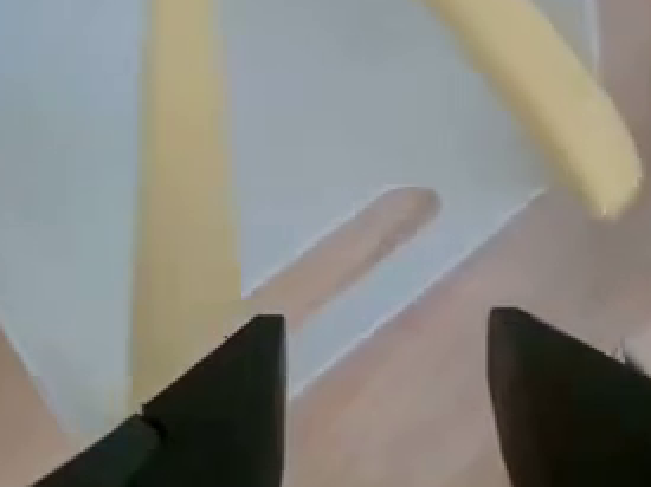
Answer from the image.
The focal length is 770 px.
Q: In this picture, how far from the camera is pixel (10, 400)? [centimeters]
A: It's roughly 21.2 centimeters from the lens.
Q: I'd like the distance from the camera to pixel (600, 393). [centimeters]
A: Estimated at 7.8 centimeters.
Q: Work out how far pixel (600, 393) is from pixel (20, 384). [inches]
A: I get 7.0 inches.
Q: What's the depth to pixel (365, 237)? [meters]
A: I'd say 0.268 meters.
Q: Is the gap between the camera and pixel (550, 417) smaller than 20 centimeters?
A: Yes
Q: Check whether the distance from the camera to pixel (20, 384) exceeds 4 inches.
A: Yes
